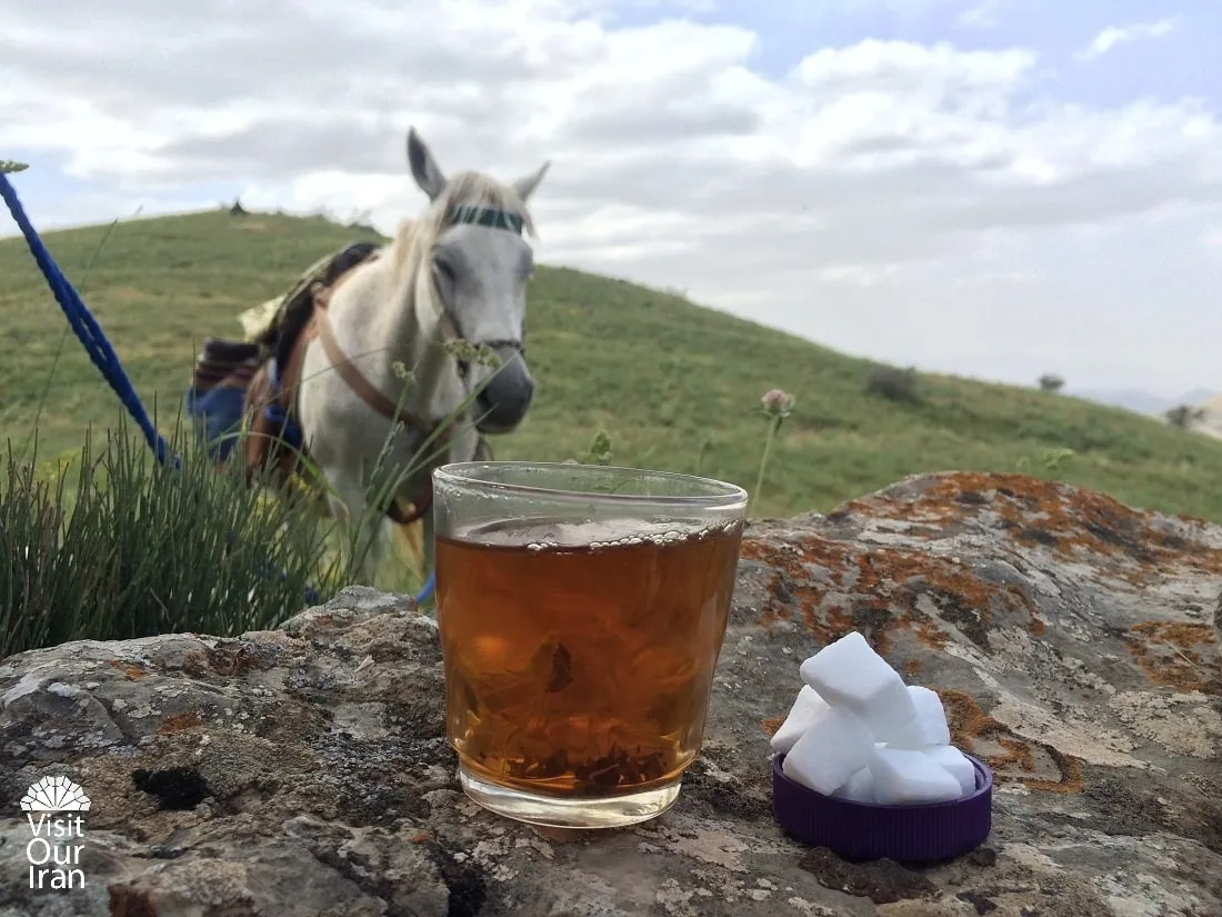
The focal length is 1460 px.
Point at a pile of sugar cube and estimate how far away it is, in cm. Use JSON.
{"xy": [870, 731], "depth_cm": 33.0}
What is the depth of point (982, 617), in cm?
48.1
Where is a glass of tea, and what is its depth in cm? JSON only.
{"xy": [579, 634], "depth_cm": 31.1}
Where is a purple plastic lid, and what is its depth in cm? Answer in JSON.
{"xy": [884, 820], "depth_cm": 31.9}
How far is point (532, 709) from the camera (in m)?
0.313
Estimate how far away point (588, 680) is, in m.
0.311
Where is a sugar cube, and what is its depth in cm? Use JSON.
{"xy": [860, 684], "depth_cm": 32.4}
